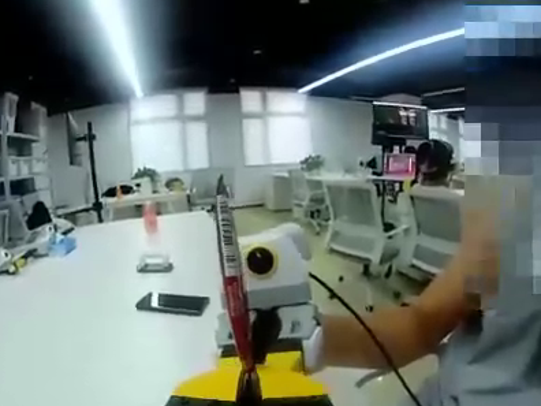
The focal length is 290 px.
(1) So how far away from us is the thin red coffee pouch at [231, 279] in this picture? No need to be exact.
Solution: 11 cm
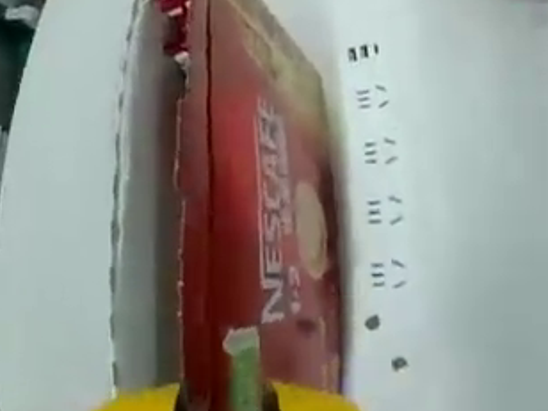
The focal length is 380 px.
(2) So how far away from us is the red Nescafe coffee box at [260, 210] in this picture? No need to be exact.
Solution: 15 cm
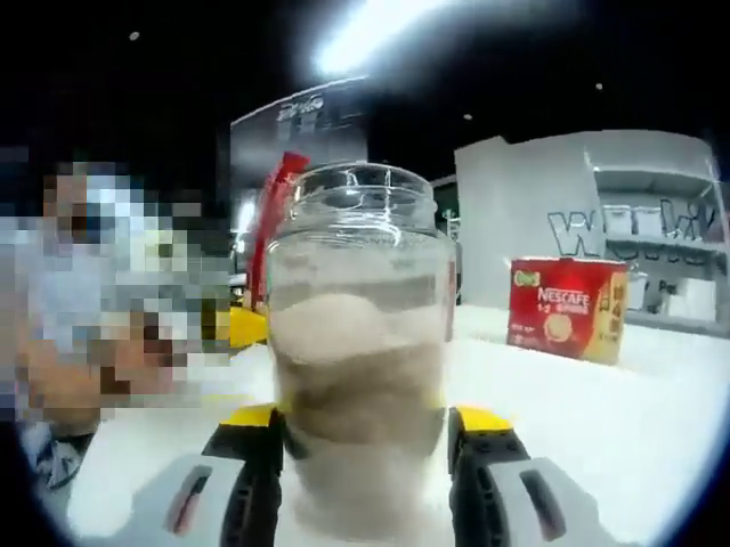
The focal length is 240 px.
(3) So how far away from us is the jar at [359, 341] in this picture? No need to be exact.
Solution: 8 cm
